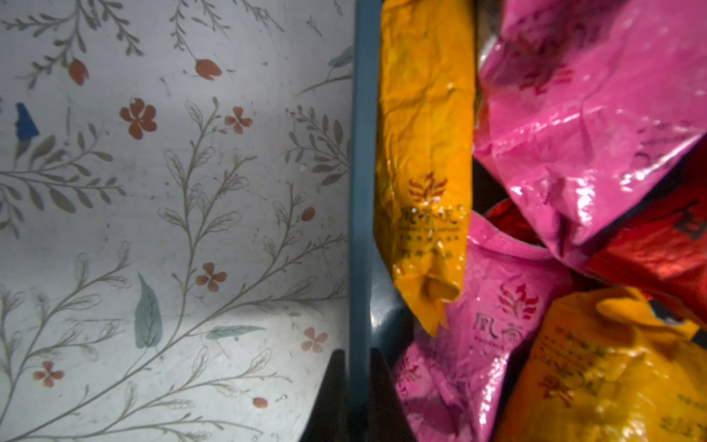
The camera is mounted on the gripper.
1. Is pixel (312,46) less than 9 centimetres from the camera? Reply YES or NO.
NO.
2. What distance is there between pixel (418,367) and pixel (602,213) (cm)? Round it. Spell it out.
Eight centimetres.
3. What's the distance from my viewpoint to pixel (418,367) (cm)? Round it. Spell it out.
Ten centimetres.
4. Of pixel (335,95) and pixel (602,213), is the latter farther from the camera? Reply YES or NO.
NO.
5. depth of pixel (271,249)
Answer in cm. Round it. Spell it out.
Thirteen centimetres.
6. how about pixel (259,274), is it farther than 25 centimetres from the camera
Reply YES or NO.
NO.
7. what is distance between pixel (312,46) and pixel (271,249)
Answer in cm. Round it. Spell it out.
Ten centimetres.
